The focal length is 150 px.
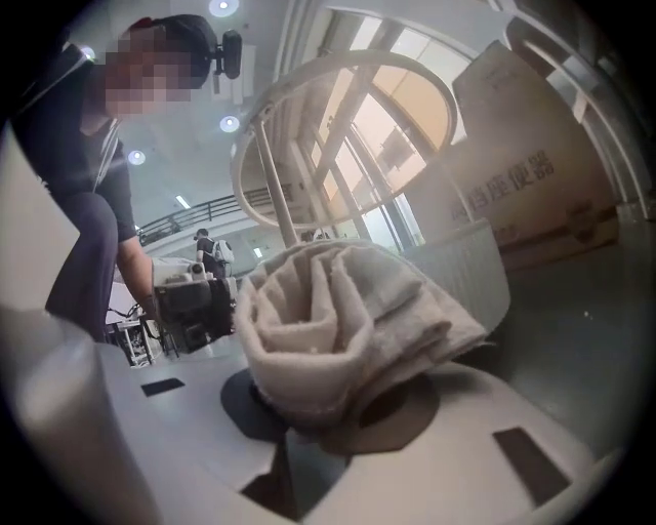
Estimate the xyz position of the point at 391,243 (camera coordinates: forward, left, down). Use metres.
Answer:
(2.266, -0.919, -0.291)

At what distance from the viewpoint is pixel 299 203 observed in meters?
4.642

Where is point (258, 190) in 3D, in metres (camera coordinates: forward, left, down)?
(4.732, 2.481, -2.484)

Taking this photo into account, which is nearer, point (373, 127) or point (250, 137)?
point (250, 137)

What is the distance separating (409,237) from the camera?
1.906 m

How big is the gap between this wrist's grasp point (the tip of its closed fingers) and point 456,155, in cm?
70.0

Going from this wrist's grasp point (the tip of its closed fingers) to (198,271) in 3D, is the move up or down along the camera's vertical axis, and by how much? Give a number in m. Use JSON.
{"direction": "up", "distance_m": 0.039}

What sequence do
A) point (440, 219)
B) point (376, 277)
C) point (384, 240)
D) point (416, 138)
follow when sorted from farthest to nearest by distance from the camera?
point (384, 240) → point (416, 138) → point (440, 219) → point (376, 277)

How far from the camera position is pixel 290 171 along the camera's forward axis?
4601 millimetres

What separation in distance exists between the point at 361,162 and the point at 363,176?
0.237 meters

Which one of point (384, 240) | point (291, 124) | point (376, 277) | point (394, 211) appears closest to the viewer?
point (376, 277)

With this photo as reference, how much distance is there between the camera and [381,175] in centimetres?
196.6

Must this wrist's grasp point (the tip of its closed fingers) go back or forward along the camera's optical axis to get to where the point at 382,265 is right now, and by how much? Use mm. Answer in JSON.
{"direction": "back", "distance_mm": 29}

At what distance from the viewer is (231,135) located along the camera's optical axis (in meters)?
3.517

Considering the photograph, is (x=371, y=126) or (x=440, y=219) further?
(x=371, y=126)

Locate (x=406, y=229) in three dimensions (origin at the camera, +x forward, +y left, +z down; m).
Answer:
(1.912, -1.003, -0.444)

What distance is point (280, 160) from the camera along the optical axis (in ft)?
16.318

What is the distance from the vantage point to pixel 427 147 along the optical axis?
1237mm

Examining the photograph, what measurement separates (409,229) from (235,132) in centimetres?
565.4

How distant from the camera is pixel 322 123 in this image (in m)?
2.790

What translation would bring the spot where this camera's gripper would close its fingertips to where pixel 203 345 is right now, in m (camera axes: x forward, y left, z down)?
(0.077, 0.193, 0.076)

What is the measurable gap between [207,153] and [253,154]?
1.688 m

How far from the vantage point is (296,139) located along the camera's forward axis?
4163mm

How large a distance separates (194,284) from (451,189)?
2.454 feet

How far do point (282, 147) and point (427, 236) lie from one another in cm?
571.1

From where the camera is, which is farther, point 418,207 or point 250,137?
point 418,207

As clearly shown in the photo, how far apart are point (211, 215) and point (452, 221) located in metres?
5.664
